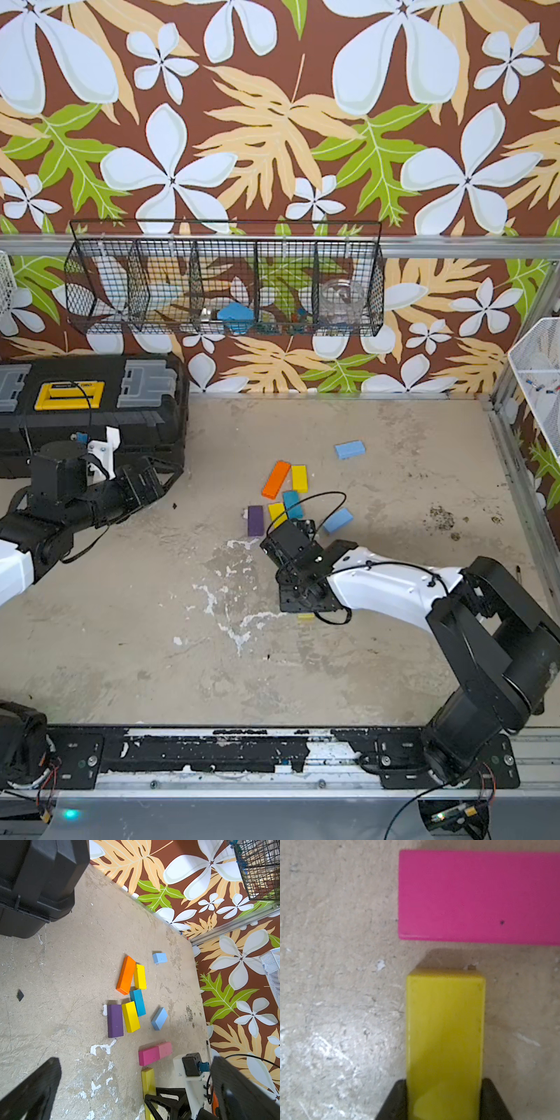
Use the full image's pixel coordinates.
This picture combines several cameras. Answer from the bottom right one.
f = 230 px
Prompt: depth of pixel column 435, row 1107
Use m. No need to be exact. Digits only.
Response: 0.09

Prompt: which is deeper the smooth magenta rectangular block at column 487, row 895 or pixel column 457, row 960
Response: pixel column 457, row 960

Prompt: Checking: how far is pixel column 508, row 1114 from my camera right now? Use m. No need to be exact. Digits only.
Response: 0.07

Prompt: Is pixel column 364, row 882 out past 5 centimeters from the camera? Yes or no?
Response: Yes.

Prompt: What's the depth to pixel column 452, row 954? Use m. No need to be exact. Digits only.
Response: 0.09

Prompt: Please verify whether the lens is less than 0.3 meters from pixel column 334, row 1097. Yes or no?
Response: Yes.

